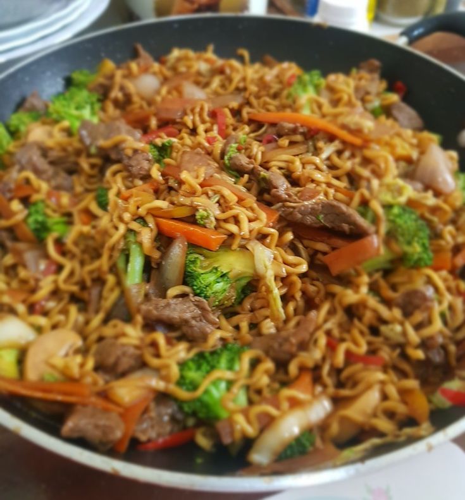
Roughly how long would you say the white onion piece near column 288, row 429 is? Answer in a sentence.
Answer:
The physical length of the white onion piece near column 288, row 429 comes to roughly 5 cm.
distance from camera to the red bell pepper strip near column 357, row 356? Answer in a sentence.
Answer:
From the lens, the red bell pepper strip near column 357, row 356 is about 38 cm away.
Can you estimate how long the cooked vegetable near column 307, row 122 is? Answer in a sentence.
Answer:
In the real world, the longest dimension of the cooked vegetable near column 307, row 122 is about 6 cm.
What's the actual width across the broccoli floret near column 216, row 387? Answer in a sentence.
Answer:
The breadth of the broccoli floret near column 216, row 387 is about 4 cm.
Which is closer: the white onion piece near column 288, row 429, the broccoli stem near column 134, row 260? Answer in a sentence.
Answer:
Comparing the white onion piece near column 288, row 429 with the broccoli stem near column 134, row 260, the nearer to the camera is the broccoli stem.
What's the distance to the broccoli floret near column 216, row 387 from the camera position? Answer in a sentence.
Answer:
Looking through the camera, the broccoli floret near column 216, row 387 is about 38 cm away.
